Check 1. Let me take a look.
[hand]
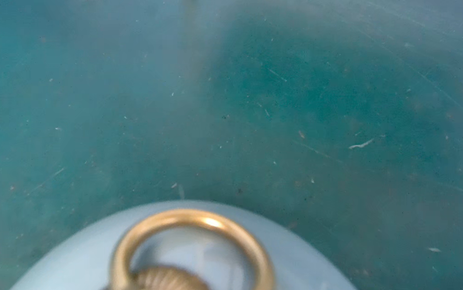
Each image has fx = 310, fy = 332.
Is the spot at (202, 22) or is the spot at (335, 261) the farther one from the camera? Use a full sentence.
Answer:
Given the spot at (202, 22) and the spot at (335, 261), the farther one from the lens is the spot at (202, 22).
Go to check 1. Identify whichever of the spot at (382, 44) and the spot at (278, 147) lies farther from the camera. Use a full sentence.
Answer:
Of the spot at (382, 44) and the spot at (278, 147), the one sitting further away is the spot at (382, 44).
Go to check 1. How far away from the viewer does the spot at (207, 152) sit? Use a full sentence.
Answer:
The range from the camera to the spot at (207, 152) is 0.170 m.
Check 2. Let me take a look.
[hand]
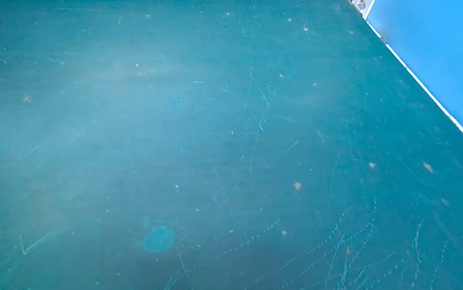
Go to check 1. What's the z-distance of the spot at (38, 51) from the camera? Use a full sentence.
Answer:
The spot at (38, 51) appears at a camera distance of 0.195 m.
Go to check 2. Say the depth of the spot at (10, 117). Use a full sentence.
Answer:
The spot at (10, 117) has a depth from the camera of 0.217 m.
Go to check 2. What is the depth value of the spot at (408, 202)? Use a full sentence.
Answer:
The spot at (408, 202) is at a depth of 0.233 m.
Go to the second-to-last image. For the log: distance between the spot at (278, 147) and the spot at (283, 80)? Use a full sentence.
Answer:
The vector from the spot at (278, 147) to the spot at (283, 80) has a length of 0.049 m.
